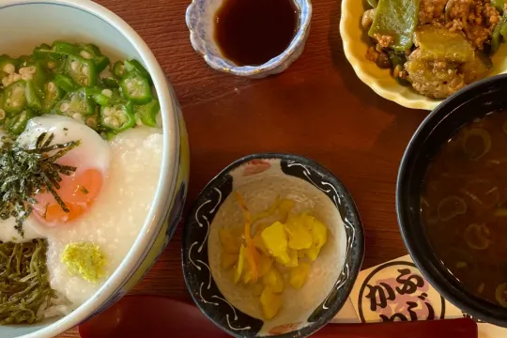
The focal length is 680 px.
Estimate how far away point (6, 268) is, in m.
0.331
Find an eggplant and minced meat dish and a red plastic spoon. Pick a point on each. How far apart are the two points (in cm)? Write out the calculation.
Eggplant and minced meat dish: pixel (437, 23), depth ≈ 34.7 cm
Red plastic spoon: pixel (202, 337), depth ≈ 33.3 cm
Offset in the image plane ≈ 19.5 cm
Depth offset = 34.7 - 33.3 = 1.4 cm
Total distance = √(offset in the image plane² + depth offset²) = √(19.5² + 1.4²) = 19.6 cm
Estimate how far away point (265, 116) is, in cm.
36.0
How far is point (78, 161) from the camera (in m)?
0.335
